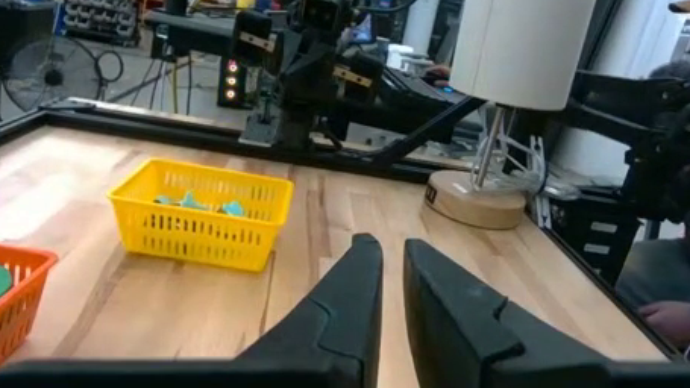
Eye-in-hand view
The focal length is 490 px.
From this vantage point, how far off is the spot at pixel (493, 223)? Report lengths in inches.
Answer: 24.7 in
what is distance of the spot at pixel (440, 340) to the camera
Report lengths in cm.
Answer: 7.7 cm
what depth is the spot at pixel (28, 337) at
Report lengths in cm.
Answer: 32.5 cm
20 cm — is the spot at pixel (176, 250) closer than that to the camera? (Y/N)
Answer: N
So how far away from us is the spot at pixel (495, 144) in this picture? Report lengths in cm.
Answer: 65.3 cm
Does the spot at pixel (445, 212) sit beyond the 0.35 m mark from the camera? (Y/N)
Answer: Y
